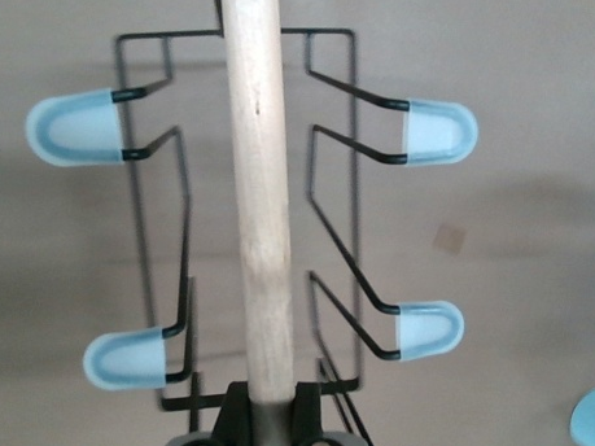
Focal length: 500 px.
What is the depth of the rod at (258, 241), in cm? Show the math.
Real size ≈ 1.3 cm
Endpoints: (239, 243), (290, 240)
Size in pixels = √((290 − 239)² + (243 − 240)²) = 51 px
Depth = focal length × real size ÷ size in pixels = 500 × 1.3 ÷ 51 = 12.7 cm
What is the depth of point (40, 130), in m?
0.137
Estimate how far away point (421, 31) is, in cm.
41.5
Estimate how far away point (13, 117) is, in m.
0.350
